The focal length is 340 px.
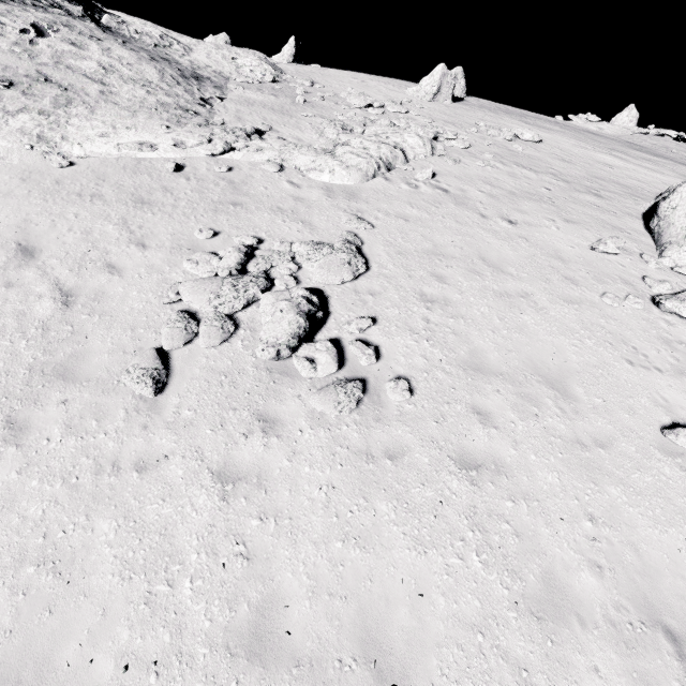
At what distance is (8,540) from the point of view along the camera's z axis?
4844 mm

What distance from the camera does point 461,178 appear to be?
14.7m

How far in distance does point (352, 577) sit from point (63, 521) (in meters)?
4.32

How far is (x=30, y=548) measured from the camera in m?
4.82

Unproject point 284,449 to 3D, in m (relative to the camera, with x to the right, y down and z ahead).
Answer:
(-1.03, 1.89, 6.07)

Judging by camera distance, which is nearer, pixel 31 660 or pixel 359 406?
pixel 31 660

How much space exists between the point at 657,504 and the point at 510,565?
3147mm

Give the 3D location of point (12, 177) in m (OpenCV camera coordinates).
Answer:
(-10.39, -5.20, 10.77)

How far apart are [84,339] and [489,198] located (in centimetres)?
1404

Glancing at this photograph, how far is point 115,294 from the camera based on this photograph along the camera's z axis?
314 inches

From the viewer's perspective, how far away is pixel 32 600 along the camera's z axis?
4477 mm

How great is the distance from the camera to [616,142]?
26.2 m

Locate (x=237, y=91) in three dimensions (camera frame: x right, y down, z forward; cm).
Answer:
(-639, -1522, 2077)

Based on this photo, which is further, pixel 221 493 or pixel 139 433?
pixel 139 433

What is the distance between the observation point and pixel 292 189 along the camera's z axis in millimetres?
12336

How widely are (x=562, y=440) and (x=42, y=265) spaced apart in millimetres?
12316

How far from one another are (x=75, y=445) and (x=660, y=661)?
9.31 meters

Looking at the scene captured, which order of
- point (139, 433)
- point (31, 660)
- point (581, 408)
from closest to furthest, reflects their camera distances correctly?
point (31, 660)
point (139, 433)
point (581, 408)

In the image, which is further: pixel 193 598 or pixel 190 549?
pixel 190 549

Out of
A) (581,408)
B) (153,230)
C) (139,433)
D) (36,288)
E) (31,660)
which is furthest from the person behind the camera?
(153,230)

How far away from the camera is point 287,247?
9.67 metres

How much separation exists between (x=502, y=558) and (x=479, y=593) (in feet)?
2.09

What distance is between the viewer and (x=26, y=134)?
454 inches
